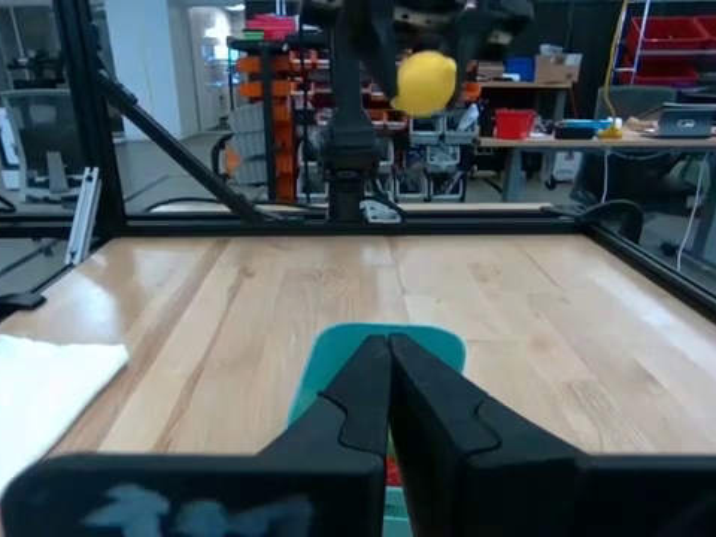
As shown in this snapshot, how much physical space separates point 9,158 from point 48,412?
355.6 cm

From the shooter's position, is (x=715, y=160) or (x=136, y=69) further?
(x=136, y=69)

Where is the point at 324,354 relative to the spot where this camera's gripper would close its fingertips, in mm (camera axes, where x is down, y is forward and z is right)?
(42, 236, -30)

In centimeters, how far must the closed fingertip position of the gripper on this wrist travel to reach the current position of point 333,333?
24.6

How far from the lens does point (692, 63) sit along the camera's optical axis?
11.719ft

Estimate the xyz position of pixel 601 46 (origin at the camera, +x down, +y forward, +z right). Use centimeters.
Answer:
(-161.0, 357.4, 176.8)

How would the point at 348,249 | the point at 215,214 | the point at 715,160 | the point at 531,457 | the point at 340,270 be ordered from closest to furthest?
the point at 531,457 → the point at 340,270 → the point at 348,249 → the point at 215,214 → the point at 715,160

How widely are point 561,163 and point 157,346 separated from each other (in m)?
3.678

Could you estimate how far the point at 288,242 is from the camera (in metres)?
0.699

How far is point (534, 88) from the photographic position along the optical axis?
3511 millimetres

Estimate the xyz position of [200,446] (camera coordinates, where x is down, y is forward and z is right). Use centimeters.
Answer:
(12.0, 32.1, -10.6)

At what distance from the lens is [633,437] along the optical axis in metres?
0.338

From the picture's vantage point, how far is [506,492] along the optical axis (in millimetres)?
47

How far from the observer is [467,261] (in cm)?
63.6

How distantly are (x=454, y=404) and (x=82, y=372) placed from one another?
394 mm

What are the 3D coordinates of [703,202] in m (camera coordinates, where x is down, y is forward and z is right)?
(-0.374, 2.791, 1.941)

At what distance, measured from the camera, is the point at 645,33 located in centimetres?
350.1

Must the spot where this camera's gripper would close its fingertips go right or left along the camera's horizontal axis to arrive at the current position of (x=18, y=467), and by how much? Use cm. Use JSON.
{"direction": "left", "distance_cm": 21.8}

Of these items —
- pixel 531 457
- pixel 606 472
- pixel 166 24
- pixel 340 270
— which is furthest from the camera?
pixel 166 24

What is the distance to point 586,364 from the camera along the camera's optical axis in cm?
42.0

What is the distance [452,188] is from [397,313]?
194.9 cm

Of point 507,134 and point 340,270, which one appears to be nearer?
point 340,270

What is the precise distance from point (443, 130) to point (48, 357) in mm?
2029

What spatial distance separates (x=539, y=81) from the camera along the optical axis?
3.481 metres

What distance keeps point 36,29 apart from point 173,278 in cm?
419.6

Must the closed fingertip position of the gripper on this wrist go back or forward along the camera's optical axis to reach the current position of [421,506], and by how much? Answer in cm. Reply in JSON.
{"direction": "back", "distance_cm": 3.3}

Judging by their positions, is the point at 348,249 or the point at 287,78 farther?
the point at 287,78
